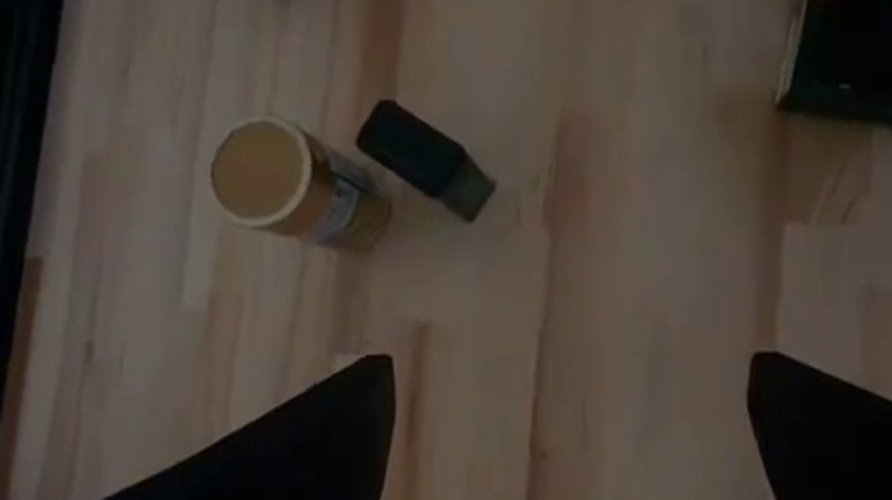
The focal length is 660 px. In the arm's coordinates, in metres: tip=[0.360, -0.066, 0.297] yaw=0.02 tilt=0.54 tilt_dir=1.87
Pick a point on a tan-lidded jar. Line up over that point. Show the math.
Tan-lidded jar: pixel (292, 188)
Where the gripper would land: (618, 388)
Gap right in the picture ≈ -0.154 m
Gap up in the picture ≈ 0.098 m
Picture right, in the arm's axes = (cos(yaw), sin(yaw)) = (cos(0.02), sin(0.02)) = (1.000, 0.020)
Picture up, in the arm's axes = (-sin(yaw), cos(yaw)) = (-0.020, 1.000)
Move = gap right × picture right + gap up × picture up = -0.154 × (1.000, 0.020) + 0.098 × (-0.020, 1.000) = (-0.156, 0.095) m
Target = tip + move = (0.360, -0.066) + (-0.156, 0.095) = (0.204, 0.029) m
Distance to move = √((-0.156)² + 0.095²) = 0.183 m
Lined up already (within 0.02 m)? 0.183 ≥ 0.02, so no
